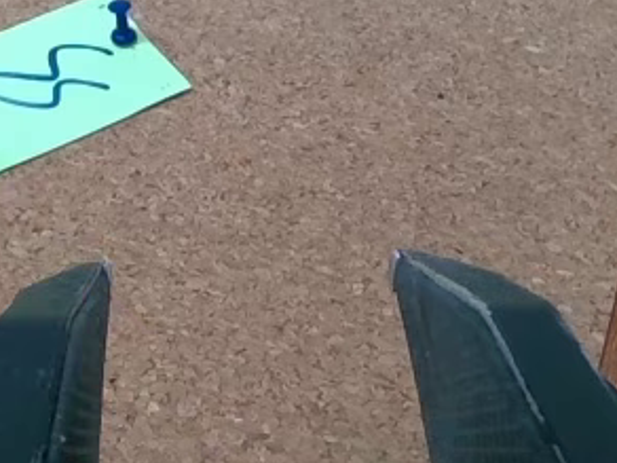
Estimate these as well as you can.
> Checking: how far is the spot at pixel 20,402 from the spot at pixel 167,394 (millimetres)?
~113 millimeters
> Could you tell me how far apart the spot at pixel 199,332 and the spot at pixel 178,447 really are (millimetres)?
~27 millimeters
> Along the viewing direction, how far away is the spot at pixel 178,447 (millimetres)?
~171 millimeters
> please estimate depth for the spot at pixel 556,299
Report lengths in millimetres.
~203 millimeters
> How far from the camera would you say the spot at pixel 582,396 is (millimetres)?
~72 millimeters
